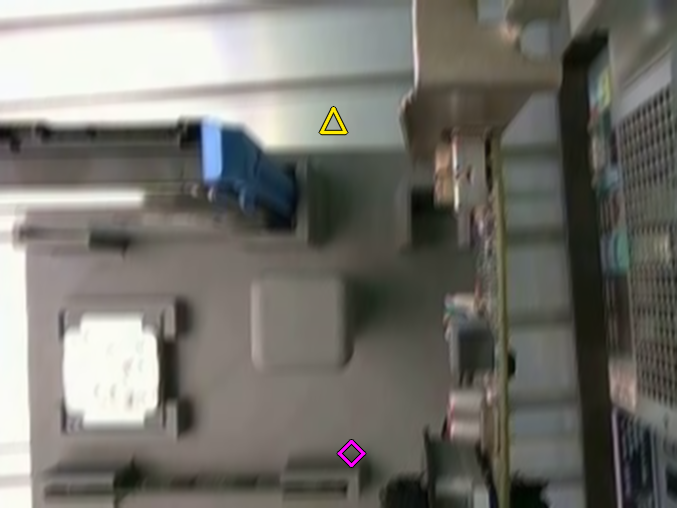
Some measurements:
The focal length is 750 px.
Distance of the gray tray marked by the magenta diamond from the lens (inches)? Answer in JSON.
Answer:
{"answer_in": 14}
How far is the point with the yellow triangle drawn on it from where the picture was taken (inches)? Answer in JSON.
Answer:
{"answer_in": 15}
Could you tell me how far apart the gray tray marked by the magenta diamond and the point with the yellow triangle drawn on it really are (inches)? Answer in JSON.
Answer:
{"answer_in": 6}
